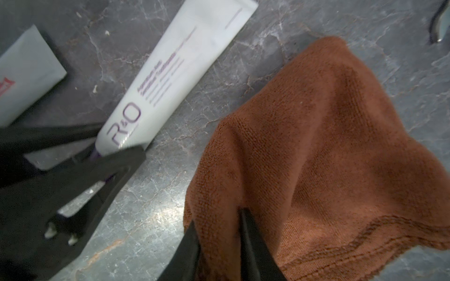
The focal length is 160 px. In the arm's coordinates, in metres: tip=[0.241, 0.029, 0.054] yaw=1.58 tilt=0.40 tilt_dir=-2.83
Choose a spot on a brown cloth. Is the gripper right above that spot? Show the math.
Brown cloth: at (328, 146)
Going straight down, the gripper lands at: (229, 192)
Error right in the picture ≈ 0.072 m
Error up in the picture ≈ 0.044 m
Picture right, in the arm's axes = (cos(yaw), sin(yaw)) = (cos(1.58), sin(1.58)) = (-0.009, 1.000)
Picture up, in the arm's axes = (-sin(yaw), cos(yaw)) = (-1.000, -0.009)
Move = error right × picture right + error up × picture up = 0.072 × (-0.009, 1.000) + 0.044 × (-1.000, -0.009) = (-0.045, 0.072) m
Target = tip + move = (0.241, 0.029) + (-0.045, 0.072) = (0.196, 0.101) m
Distance to move = √((-0.045)² + 0.072²) = 0.085 m
Lined up (within 0.02 m)? 0.085 ≥ 0.02, so no
